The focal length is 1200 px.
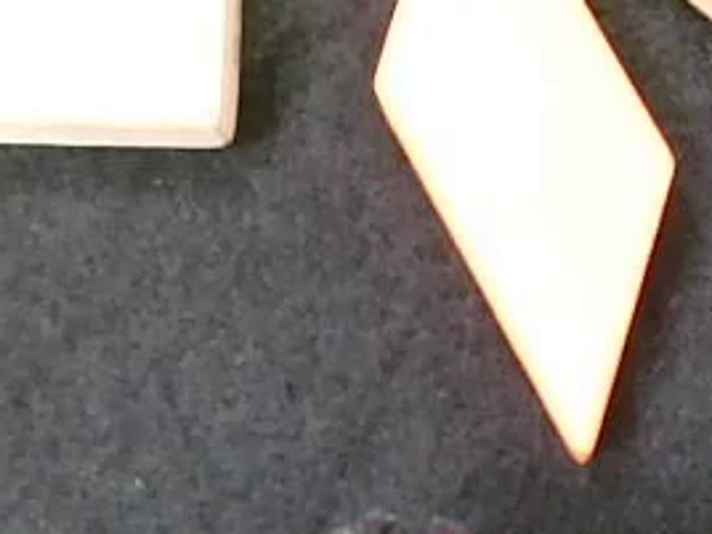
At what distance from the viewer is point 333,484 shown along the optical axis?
0.141 m

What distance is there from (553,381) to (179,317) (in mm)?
45

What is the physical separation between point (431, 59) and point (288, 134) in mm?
19

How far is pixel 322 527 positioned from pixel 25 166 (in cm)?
5.7

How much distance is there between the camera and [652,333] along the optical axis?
13.5cm

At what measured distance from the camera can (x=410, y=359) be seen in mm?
143

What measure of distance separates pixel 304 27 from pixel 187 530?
6.2 cm

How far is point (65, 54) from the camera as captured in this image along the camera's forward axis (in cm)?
15.2

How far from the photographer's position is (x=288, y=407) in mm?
143

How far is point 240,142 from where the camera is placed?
5.91 inches

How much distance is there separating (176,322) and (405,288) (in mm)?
28

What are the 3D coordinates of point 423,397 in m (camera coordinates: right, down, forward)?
(0.008, 0.015, 0.142)

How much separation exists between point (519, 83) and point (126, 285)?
52 millimetres

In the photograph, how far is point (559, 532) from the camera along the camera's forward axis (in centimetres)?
13.6

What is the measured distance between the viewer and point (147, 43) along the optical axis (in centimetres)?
15.1

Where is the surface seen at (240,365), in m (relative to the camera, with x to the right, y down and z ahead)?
(-0.014, 0.012, 0.145)

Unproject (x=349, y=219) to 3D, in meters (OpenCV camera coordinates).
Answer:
(-0.001, -0.006, 0.147)

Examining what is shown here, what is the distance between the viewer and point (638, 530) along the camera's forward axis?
13.2cm
